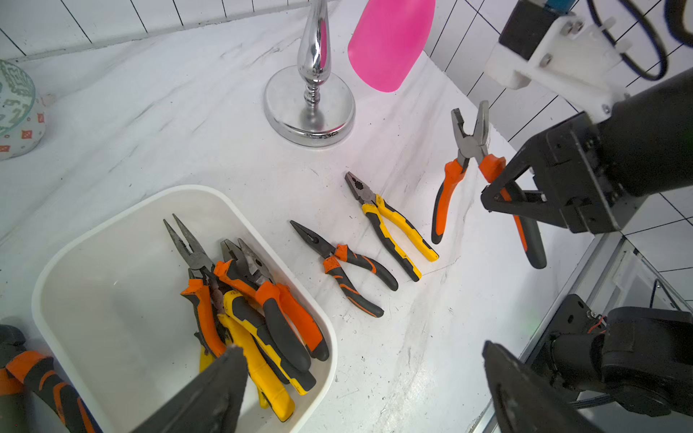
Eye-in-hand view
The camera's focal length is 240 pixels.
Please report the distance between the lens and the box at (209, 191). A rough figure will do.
Looks like 25 centimetres.
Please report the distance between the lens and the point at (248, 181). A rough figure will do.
Looks like 33 centimetres.
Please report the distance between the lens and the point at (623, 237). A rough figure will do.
Looks like 46 centimetres.
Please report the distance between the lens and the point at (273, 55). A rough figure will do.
Looks like 42 centimetres.
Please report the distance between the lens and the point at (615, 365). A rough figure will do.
Looks like 25 centimetres.
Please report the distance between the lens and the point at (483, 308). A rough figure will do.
Looks like 35 centimetres.
